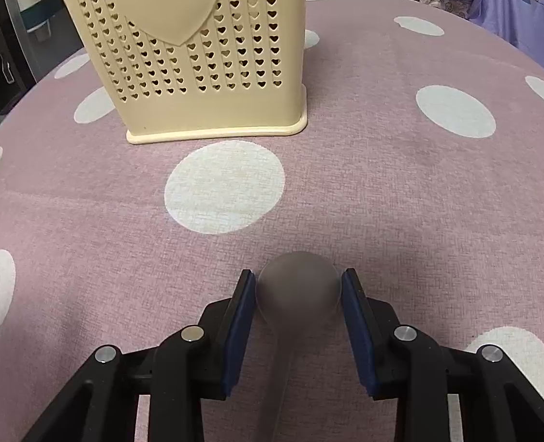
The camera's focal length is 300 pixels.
How far away from the viewer does point 77,183 sit? In cm, please. Round it. Answer: 18 cm
Am I right that point 279,83 is closer to the camera than point 379,388, or not? Answer: no
With point 149,328 as zero, what's the depth of point 199,228? In cm, please. Round it. Answer: 3 cm
What's the range from the camera to point 106,177? In cm, please. Round it. Answer: 18 cm
Please report the distance between the lens and point 312,158. In cm, please. Round it. Answer: 17 cm
